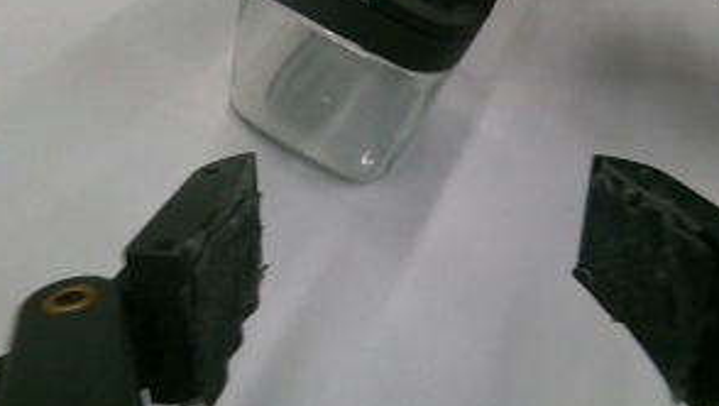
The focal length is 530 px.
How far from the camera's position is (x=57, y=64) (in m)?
0.195

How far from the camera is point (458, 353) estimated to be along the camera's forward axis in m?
0.178

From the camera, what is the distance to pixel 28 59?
193 mm

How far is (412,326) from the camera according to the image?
0.179 m

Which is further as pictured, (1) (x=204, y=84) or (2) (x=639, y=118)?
(2) (x=639, y=118)

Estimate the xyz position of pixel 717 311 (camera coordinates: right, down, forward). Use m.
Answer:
(0.046, 0.014, 0.067)

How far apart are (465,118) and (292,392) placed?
0.463 ft

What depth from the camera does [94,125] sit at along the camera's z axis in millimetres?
187

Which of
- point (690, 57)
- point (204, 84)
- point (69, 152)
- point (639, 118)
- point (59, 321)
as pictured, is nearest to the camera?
point (59, 321)

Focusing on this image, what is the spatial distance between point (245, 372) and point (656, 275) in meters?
0.117

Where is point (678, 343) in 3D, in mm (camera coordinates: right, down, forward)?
(45, 20, 74)

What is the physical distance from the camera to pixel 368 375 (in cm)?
16.6

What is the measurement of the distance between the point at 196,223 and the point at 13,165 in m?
0.133

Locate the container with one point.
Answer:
(341, 84)

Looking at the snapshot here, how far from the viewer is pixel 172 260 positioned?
0.068 meters

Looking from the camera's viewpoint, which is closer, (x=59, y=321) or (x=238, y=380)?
(x=59, y=321)

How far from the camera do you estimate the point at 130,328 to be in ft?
0.229

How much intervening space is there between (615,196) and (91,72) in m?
0.187
